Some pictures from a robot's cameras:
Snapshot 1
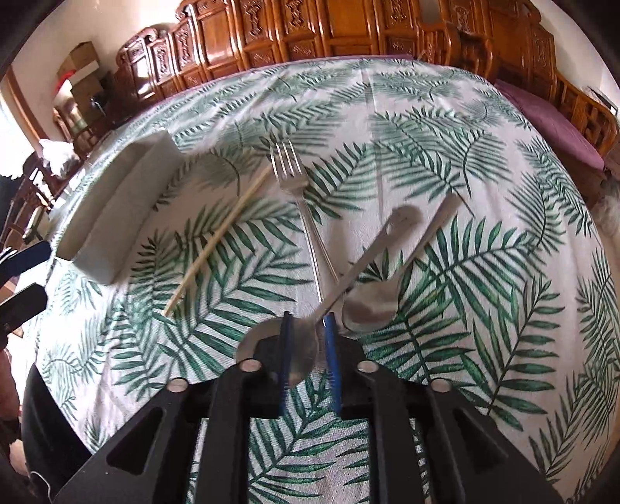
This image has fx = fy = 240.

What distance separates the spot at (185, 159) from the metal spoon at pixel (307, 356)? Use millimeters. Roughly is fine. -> 296 millimetres.
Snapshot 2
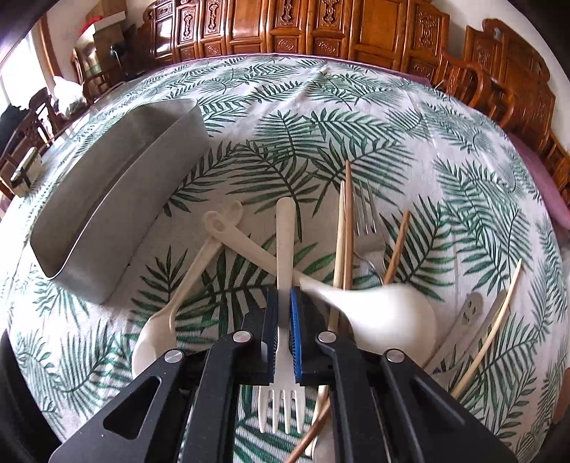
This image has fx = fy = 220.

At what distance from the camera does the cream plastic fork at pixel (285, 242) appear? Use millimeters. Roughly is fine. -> 143 millimetres.
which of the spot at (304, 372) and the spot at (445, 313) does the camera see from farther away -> The spot at (445, 313).
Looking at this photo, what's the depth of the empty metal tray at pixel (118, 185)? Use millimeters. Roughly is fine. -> 115 millimetres.
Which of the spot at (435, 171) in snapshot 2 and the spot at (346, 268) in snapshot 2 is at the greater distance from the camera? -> The spot at (435, 171) in snapshot 2.
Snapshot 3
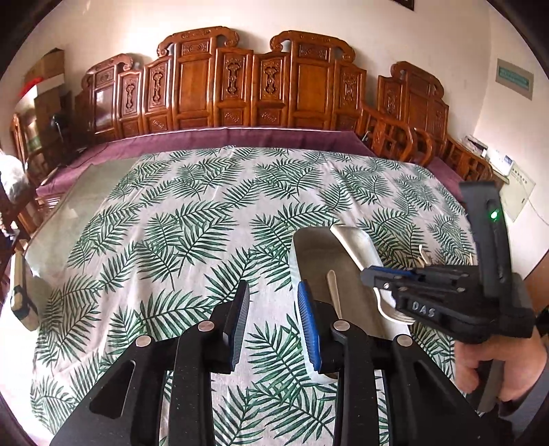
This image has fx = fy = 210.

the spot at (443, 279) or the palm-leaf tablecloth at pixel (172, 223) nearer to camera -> The spot at (443, 279).
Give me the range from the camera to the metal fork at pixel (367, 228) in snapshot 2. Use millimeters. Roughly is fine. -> 152 millimetres.
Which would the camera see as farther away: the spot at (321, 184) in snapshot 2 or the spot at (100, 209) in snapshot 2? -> The spot at (321, 184) in snapshot 2.
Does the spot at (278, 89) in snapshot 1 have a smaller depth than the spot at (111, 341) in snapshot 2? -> No.
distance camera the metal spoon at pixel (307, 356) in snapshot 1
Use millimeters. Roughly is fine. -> 123 millimetres.
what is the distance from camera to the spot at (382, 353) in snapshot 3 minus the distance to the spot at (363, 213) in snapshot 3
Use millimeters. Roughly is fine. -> -360 millimetres.
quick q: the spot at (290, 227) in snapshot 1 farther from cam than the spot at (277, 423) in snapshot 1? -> Yes.
